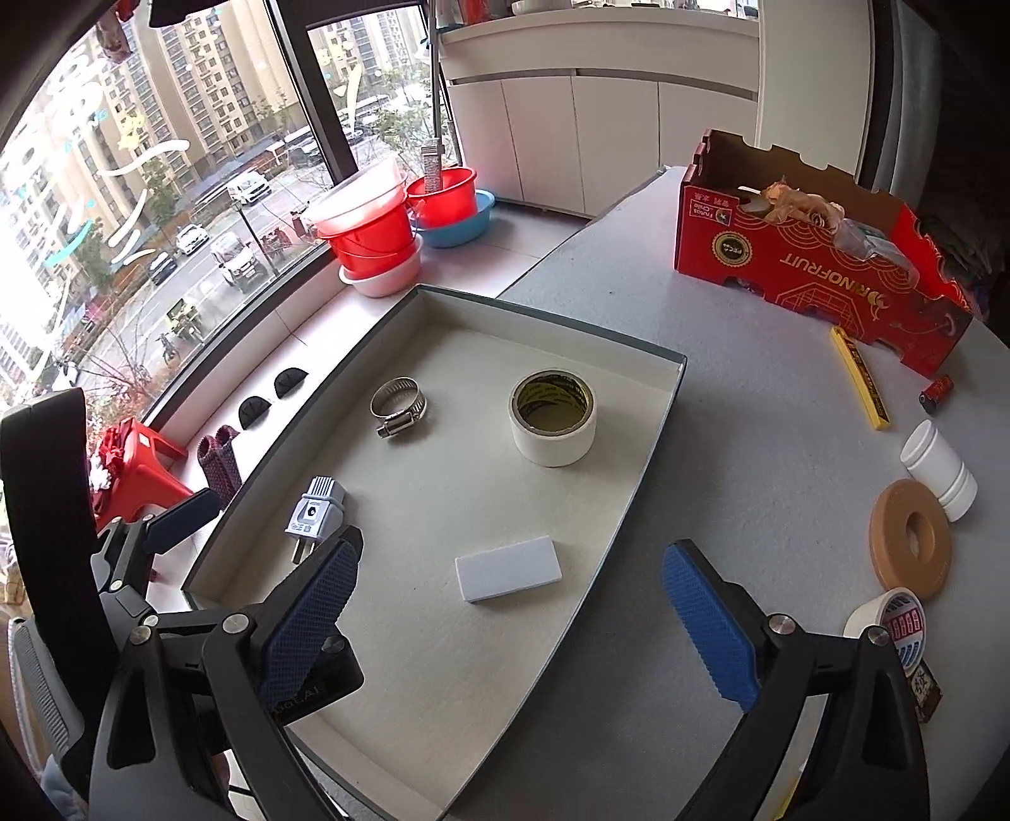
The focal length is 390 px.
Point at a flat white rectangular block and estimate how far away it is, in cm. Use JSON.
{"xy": [509, 569], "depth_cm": 17.8}
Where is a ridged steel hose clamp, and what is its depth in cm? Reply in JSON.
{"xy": [398, 405], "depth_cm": 25.2}
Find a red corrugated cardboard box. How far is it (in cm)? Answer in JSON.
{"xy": [815, 263], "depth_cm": 21.1}
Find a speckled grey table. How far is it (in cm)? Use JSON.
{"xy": [745, 405], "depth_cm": 22.0}
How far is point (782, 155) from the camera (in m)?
0.29
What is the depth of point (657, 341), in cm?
26.0
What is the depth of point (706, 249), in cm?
26.5
